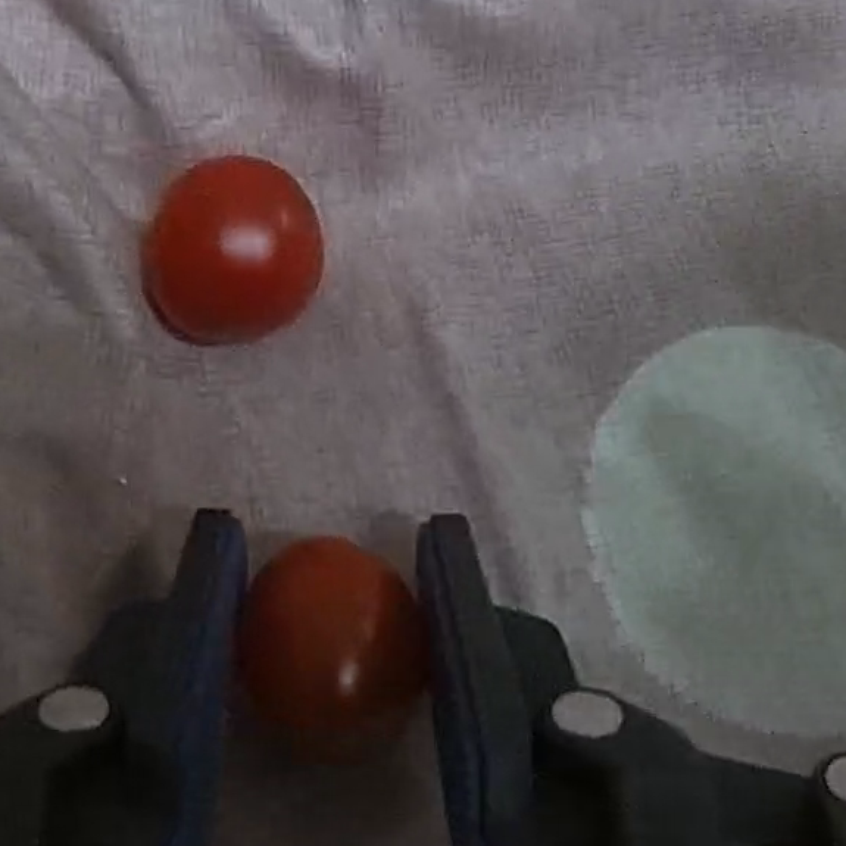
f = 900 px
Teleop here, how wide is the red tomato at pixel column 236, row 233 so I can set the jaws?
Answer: 28 millimeters
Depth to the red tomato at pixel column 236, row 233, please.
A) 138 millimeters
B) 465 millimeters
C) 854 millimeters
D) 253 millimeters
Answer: A)
